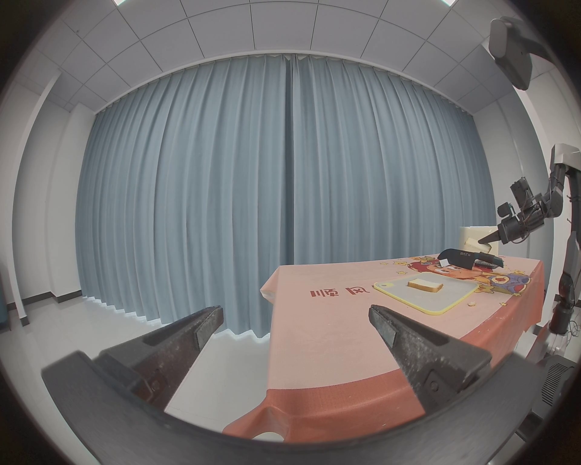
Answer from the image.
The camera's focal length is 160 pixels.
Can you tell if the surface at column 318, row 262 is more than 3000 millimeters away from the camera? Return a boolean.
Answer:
false
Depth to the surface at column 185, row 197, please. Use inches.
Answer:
Its depth is about 43.6 inches.
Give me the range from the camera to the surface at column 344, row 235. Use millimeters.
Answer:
1178 millimeters, roughly.
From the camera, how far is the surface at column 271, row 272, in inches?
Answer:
I'd estimate 45.0 inches.
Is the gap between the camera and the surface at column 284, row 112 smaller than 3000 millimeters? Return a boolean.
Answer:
true
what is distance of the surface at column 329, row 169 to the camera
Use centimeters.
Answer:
Around 117.3 centimeters.
